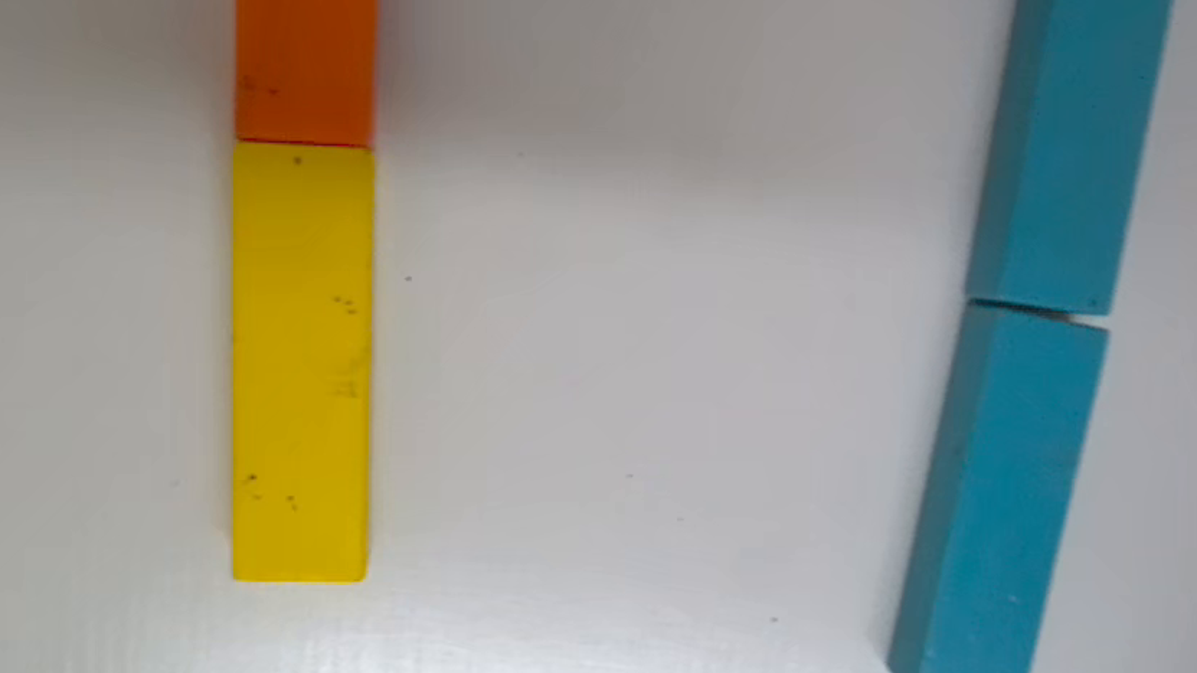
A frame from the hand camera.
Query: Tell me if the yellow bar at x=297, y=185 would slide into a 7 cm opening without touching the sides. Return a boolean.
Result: True
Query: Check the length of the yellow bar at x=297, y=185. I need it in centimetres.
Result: 8.9 cm.
